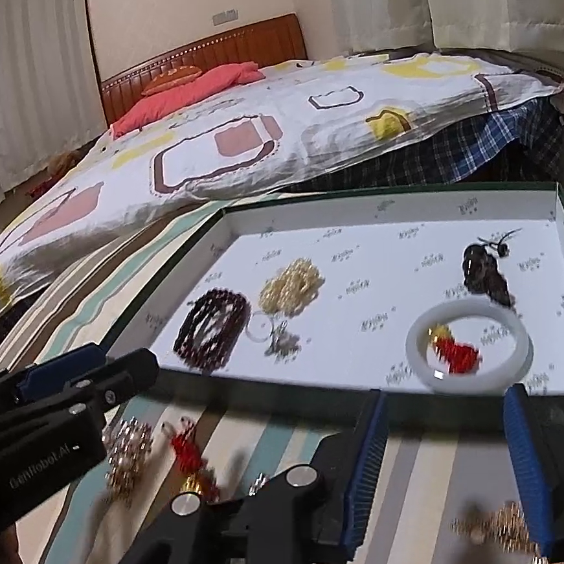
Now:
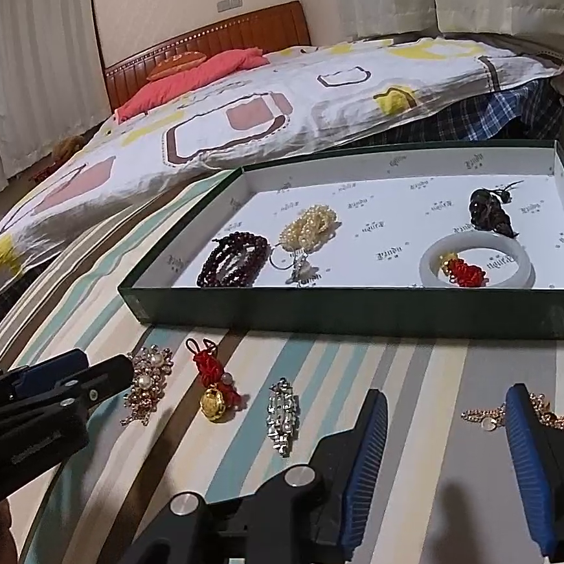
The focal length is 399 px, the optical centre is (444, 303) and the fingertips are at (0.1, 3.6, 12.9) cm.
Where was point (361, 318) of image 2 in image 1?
[343, 407]
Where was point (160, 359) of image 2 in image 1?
[139, 436]
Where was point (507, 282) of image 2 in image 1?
[502, 366]
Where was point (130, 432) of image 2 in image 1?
[115, 510]
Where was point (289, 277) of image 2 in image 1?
[267, 348]
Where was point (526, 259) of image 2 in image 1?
[524, 334]
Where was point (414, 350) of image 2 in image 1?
[399, 446]
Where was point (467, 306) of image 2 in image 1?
[455, 408]
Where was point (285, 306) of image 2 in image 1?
[262, 388]
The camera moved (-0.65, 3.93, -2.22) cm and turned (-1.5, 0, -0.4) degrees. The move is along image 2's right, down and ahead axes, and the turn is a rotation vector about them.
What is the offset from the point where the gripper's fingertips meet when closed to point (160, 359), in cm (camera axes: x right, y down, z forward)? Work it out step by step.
In image 1: (139, 436)
Lens distortion: too large to triangulate
Estimated depth ~ 20.3 cm
Right of the camera ~ -17.9 cm
Down from the camera ~ 3.5 cm
Offset = (right, down, depth) - fingertips = (-17.9, 3.5, 20.3) - (0.1, 3.6, 12.9) = (-18.0, -0.1, 7.4) cm
Between the fingers? no
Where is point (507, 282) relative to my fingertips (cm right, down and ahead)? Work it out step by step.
In image 1: (502, 366)
Lens distortion: small
Without the rotation = (502, 366) rotated by (1.5, 0, 0.4) degrees = (501, 356)
Shift in y = 356 - 282 = 74 px
Pixels from centre = 356 - 303 = 53 px
Depth = (focal length * move down - pixels from centre * move ahead) / shift = (399 * 3.93 - 53 * (-2.22)) / 74 = (1568.07 - (-117.66)) / 74 = 1685.73 / 74 = 22.8 cm
Right of the camera = (x - centre x) * depth / focal length = (507 - 444) * 22.8 / 399 = 3.6 cm
Down from the camera = (y - centre y) * depth / focal length = (282 - 303) * 22.8 / 399 = -1.2 cm
Offset = (right, down, depth) - fingertips = (3.6, -1.2, 22.8) - (0.1, 3.6, 12.9) = (3.5, -4.8, 9.9) cm
Between the fingers? no
